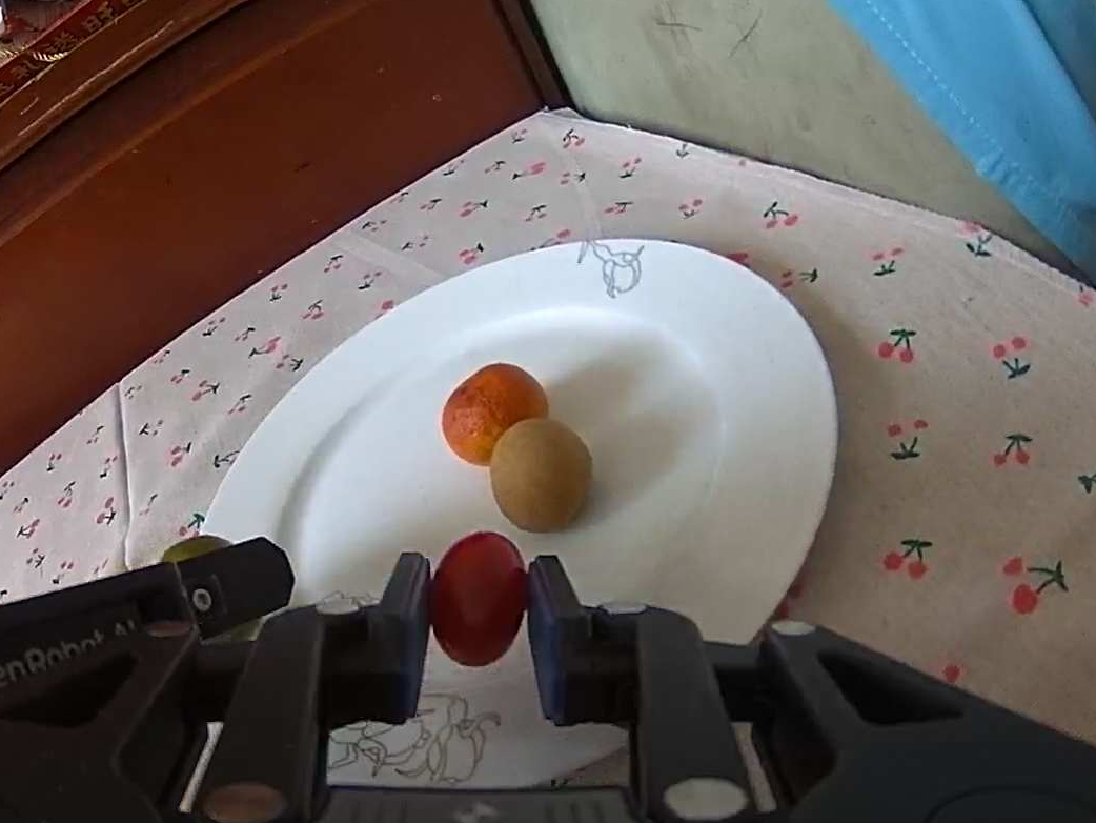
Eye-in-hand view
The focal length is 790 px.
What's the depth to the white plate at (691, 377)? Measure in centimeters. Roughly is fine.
22 cm

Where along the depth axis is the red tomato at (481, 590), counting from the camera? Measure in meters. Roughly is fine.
0.14 m

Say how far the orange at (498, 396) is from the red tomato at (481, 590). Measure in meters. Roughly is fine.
0.09 m

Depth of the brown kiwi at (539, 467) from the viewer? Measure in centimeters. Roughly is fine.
19 cm

